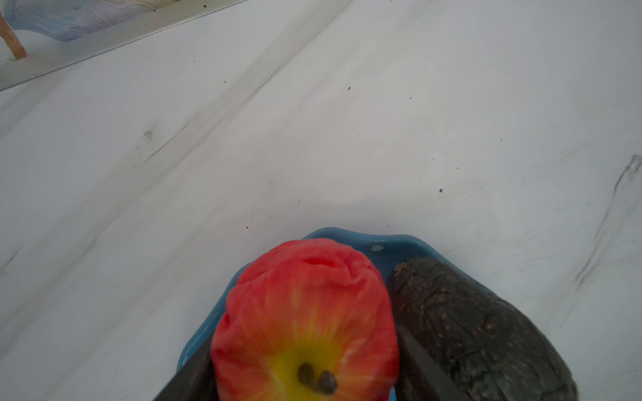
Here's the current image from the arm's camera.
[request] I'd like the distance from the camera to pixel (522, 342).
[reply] I'd estimate 0.095 meters.
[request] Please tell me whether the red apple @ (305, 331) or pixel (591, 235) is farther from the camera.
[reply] Pixel (591, 235) is farther.
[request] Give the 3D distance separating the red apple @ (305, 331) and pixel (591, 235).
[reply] Best guess: 0.196 meters.
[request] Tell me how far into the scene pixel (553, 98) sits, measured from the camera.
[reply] 0.176 meters from the camera.
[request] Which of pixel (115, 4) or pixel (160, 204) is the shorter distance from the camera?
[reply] Should be pixel (160, 204).
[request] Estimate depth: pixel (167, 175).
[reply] Pixel (167, 175) sits about 0.167 meters away.
